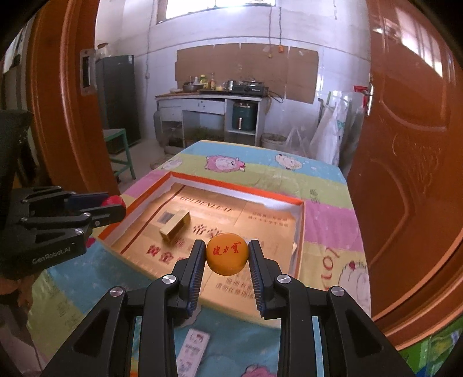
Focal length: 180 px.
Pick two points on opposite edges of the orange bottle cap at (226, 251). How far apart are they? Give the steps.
Actual size ≈ 3.0 cm
Opposite edges: (225, 232), (229, 276)
Size in the image = √((229 − 225)² + (276 − 232)²) = 44 px
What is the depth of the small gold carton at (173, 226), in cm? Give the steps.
Actual size ≈ 6.3 cm
Opposite edges: (162, 239), (188, 211)
Size in the image = √((188 − 162)² + (239 − 211)²) = 38 px
Depth = focal length × actual size ÷ size in the image = 180 × 6.3 ÷ 38 = 29.8 cm
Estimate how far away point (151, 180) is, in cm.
41.9
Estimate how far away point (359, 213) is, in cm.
70.2
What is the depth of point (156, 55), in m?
1.841
